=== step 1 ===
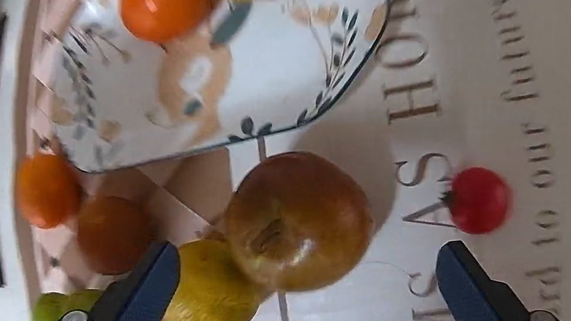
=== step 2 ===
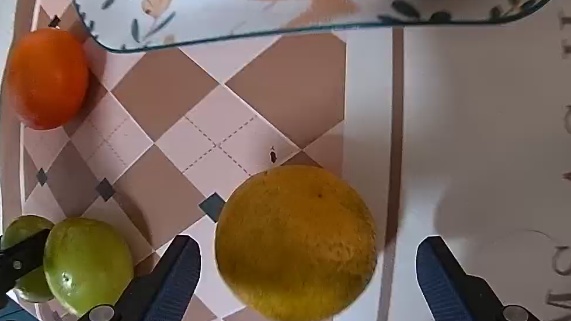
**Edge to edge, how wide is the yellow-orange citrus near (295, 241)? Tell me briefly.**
The width of the yellow-orange citrus near (295, 241) is 5.3 centimeters.

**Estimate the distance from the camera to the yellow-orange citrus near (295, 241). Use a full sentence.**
Looking through the camera, the yellow-orange citrus near (295, 241) is about 10.0 centimeters away.

